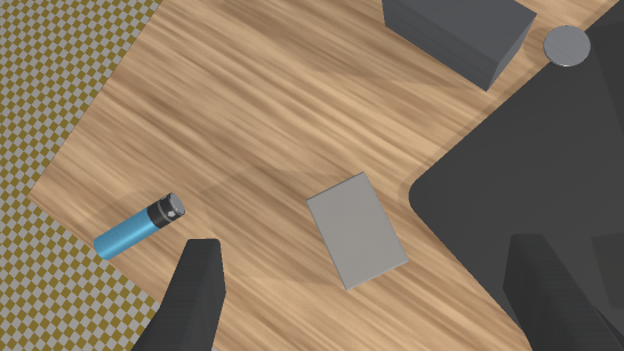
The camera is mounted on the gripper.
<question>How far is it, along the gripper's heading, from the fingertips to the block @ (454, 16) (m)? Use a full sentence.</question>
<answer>Moving straight along its axis, the tool tip reaches the level of the block @ (454, 16) after 0.129 m.</answer>
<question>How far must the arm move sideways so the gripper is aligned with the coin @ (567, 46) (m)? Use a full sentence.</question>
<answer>Taken left-right from the claw, the coin @ (567, 46) is located 0.115 m right.</answer>
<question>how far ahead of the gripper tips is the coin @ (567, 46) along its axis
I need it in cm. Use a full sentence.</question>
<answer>The approach-axis offset between the TCP and the coin @ (567, 46) is 14.8 cm.</answer>
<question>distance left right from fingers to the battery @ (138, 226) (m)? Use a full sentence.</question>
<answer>In the left-right direction, the battery @ (138, 226) is displaced from the claw by 0.110 m left.</answer>
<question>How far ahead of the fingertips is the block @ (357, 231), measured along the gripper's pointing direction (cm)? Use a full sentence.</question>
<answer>The fingertips would draw level with the block @ (357, 231) after a forward move of 8.8 cm.</answer>
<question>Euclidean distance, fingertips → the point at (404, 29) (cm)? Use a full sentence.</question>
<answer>The point at (404, 29) is located 16.8 cm from the end effector's fingertips.</answer>
